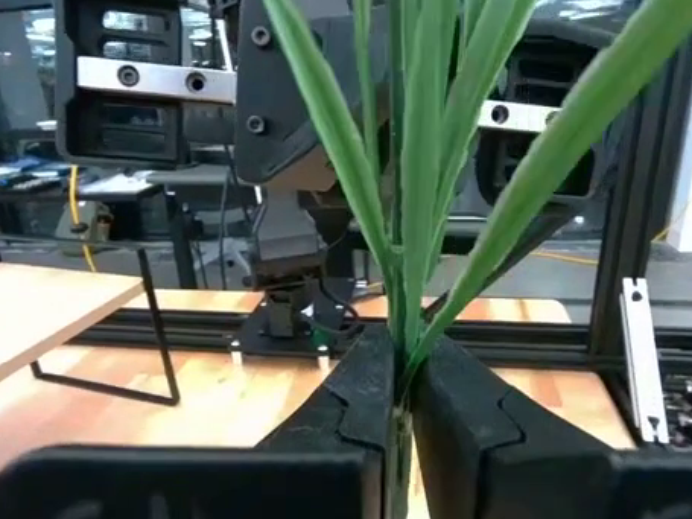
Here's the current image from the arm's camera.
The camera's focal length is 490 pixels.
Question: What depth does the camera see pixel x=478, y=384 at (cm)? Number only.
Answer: 7.5

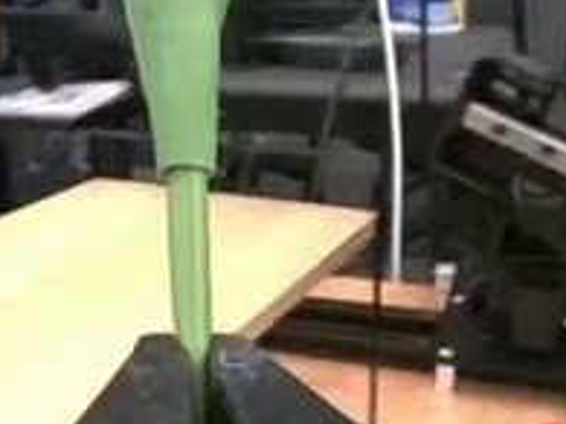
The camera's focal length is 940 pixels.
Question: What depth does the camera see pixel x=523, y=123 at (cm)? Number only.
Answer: 41.3

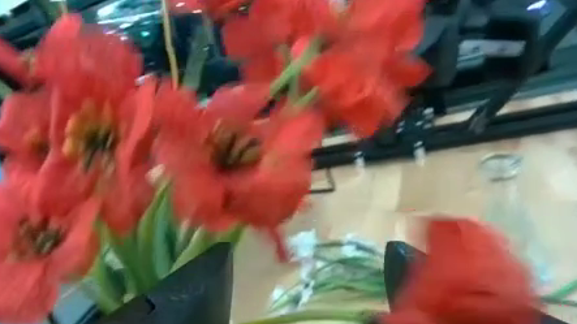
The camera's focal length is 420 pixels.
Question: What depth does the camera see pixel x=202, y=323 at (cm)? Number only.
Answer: 6.4

